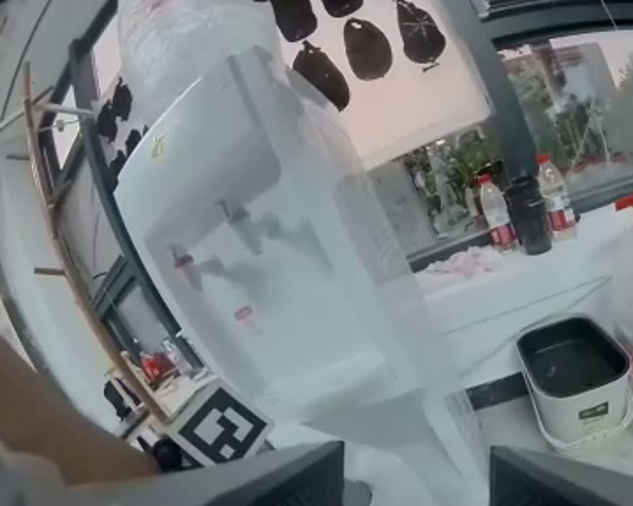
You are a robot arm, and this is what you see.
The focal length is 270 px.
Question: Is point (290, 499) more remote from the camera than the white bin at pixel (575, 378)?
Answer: no

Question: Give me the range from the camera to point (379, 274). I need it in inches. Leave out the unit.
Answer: 12.8

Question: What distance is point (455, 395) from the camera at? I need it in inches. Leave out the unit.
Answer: 16.2

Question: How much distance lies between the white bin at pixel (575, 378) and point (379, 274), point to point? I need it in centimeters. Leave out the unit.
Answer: 48.8

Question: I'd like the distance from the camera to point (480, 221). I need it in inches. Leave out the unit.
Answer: 32.7

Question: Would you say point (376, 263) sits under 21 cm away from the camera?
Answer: no

